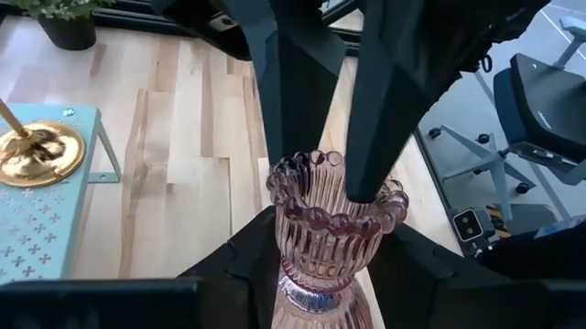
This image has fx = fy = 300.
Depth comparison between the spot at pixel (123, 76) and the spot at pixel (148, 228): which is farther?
The spot at pixel (123, 76)

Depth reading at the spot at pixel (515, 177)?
Approximately 1.860 m

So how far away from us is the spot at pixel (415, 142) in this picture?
Approximately 0.592 m

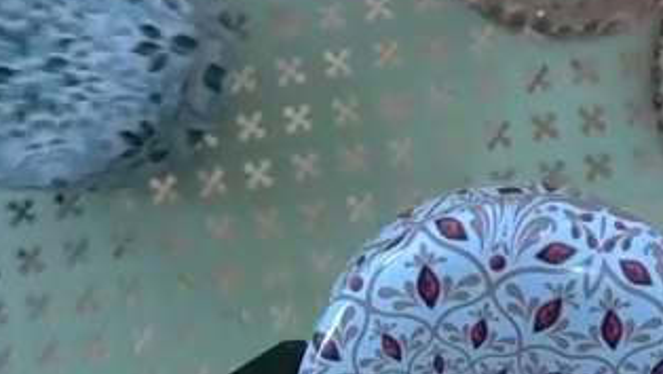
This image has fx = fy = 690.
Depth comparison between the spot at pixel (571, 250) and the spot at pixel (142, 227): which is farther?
The spot at pixel (142, 227)

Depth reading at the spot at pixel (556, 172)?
Approximately 0.159 m

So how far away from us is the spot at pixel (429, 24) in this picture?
Approximately 0.165 m

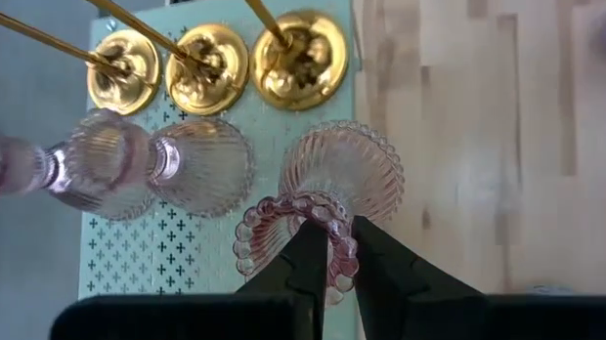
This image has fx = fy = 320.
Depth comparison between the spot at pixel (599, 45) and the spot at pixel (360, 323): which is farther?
The spot at pixel (599, 45)

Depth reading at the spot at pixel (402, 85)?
Approximately 0.330 m

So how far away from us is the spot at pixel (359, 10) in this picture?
Approximately 0.351 m

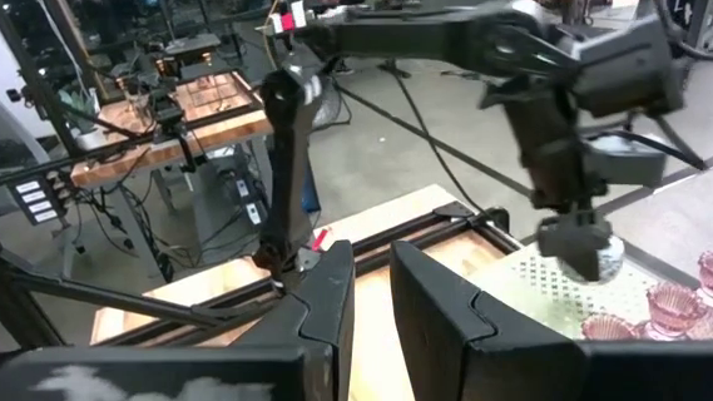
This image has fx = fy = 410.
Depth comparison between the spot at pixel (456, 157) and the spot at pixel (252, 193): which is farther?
The spot at pixel (456, 157)

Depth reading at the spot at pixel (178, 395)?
Approximately 0.034 m

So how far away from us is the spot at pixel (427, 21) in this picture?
Approximately 0.381 m

